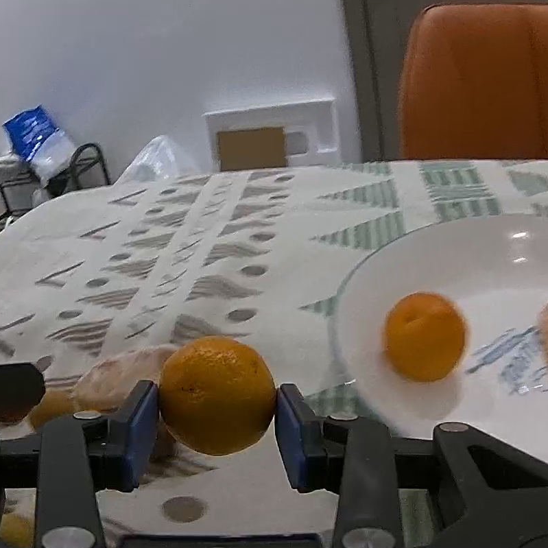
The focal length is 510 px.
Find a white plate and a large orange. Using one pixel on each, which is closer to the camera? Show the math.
White plate: at (500, 267), depth ≈ 27.6 cm
Large orange: at (218, 391), depth ≈ 12.4 cm
Compare the depths: 12.4 < 27.6
Answer: large orange
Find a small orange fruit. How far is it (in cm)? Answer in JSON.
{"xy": [424, 326], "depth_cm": 22.0}
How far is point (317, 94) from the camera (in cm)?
162.6
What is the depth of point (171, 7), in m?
1.603
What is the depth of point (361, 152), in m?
1.673
